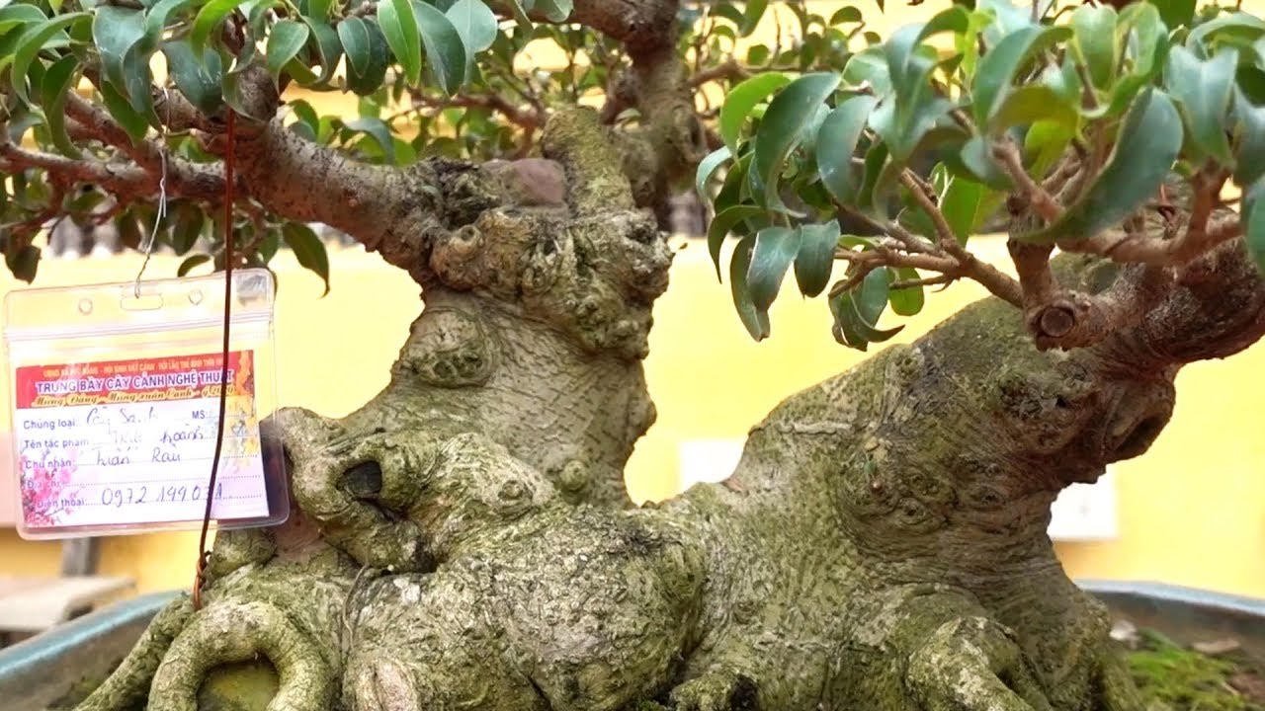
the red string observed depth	21.0in.
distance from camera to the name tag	21.5in.
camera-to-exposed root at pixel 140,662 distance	23.1in.
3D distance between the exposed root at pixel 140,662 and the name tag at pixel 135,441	3.9in.
